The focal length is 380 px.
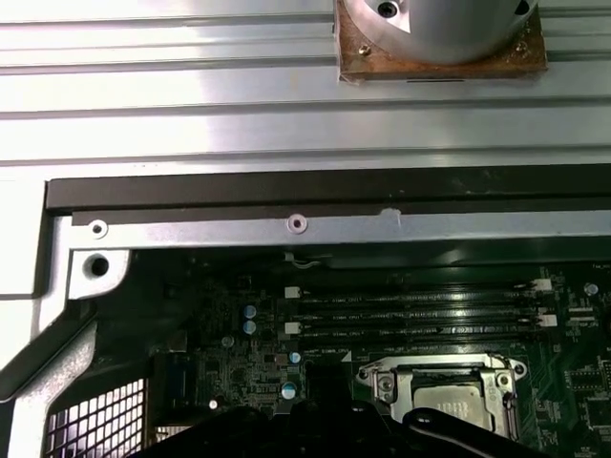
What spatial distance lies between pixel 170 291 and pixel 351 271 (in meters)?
0.12

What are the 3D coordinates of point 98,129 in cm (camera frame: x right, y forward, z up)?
(-15.5, 28.4, 7.8)

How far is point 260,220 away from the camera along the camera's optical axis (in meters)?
0.09

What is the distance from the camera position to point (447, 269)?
0.780 feet

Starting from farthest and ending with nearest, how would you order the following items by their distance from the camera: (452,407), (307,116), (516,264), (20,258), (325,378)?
(307,116) → (516,264) → (452,407) → (325,378) → (20,258)

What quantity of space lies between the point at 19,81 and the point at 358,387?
33.7cm

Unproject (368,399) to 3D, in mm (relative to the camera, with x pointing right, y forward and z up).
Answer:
(38, 224, -99)

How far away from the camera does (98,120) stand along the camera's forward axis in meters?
0.28

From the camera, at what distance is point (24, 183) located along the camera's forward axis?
0.10 m

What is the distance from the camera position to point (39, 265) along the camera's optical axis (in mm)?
91

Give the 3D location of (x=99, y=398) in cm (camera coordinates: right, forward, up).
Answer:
(-8.2, 15.1, -6.7)

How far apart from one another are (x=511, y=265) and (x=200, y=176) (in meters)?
0.21

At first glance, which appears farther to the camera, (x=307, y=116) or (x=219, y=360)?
(x=307, y=116)

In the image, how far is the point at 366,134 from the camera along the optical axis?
0.28 meters

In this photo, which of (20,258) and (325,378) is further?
(325,378)

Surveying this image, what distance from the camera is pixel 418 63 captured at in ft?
0.93

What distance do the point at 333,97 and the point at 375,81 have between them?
35 millimetres

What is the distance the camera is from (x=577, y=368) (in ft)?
0.74

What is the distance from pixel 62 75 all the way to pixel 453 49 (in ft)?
0.98

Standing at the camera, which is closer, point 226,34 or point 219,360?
point 219,360

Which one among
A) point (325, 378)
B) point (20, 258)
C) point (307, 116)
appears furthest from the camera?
point (307, 116)

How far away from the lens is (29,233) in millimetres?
92

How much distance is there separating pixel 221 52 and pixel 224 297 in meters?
0.19
